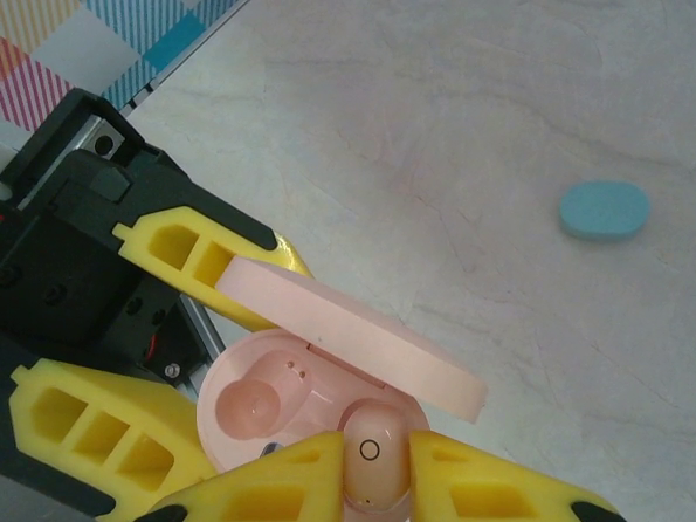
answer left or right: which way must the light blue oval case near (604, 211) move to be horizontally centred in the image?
left
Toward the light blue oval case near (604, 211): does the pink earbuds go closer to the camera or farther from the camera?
farther
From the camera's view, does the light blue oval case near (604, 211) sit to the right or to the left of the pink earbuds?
right
